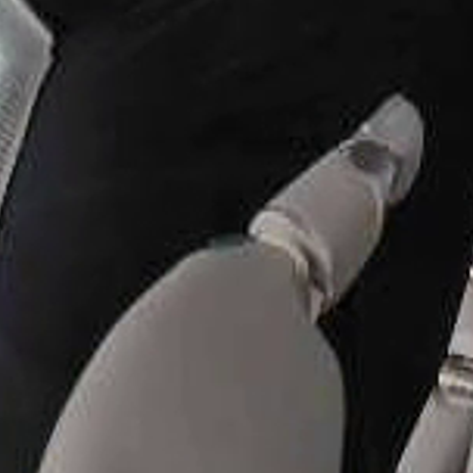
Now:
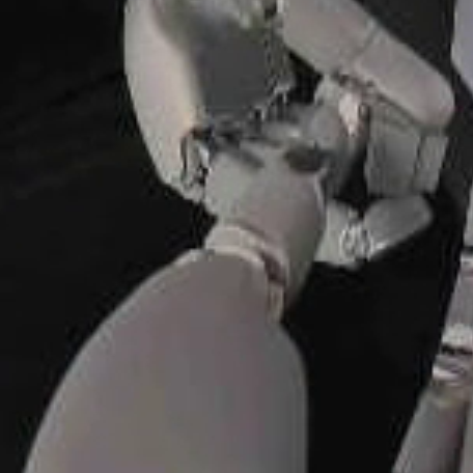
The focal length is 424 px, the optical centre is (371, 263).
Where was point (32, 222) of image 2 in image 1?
[170, 52]
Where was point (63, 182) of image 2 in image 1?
[198, 11]
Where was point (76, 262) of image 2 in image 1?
[215, 76]
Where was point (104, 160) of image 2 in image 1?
out of view
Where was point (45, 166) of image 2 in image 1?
[178, 3]
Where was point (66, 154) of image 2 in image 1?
out of view
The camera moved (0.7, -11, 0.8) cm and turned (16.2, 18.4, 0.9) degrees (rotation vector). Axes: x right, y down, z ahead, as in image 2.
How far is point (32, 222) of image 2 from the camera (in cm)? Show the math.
Match in image 1: (170, 52)
Lens distortion: too large to triangulate
Depth by eye ≈ 106.0 cm
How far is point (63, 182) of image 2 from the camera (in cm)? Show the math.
Match in image 1: (198, 11)
Lens distortion: too large to triangulate
Depth by eye ≈ 113.4 cm
